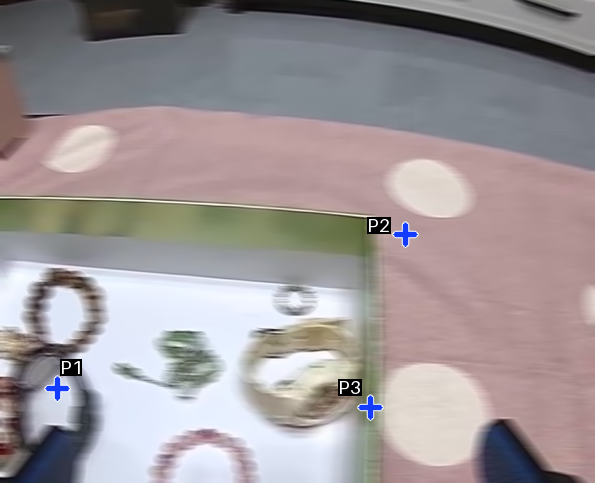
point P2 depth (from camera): 14.5 inches
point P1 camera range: 10.6 inches
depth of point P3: 8.2 inches
